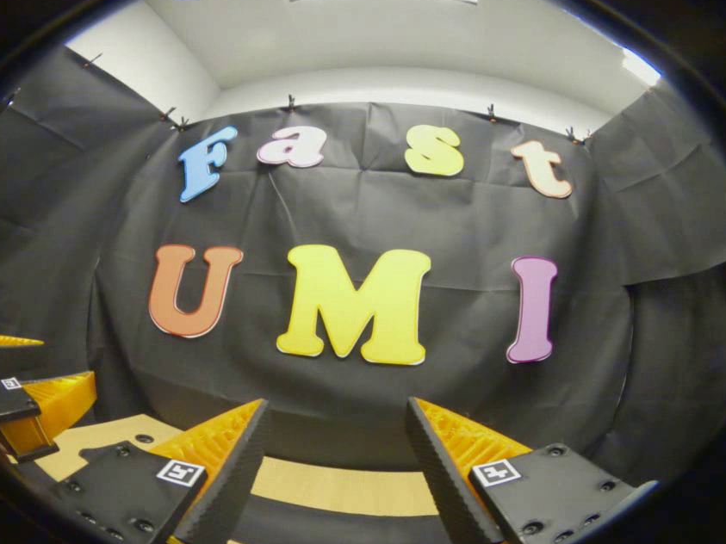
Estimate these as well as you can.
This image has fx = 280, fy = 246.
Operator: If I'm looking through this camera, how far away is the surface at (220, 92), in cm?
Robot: 167.9 centimetres
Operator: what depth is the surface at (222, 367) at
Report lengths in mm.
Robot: 614 millimetres
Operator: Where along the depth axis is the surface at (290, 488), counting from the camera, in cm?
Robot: 42.9 centimetres
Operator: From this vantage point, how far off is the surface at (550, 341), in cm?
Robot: 65.9 centimetres
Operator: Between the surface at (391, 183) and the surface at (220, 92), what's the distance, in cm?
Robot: 210.5 centimetres
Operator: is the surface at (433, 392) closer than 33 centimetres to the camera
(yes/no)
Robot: no
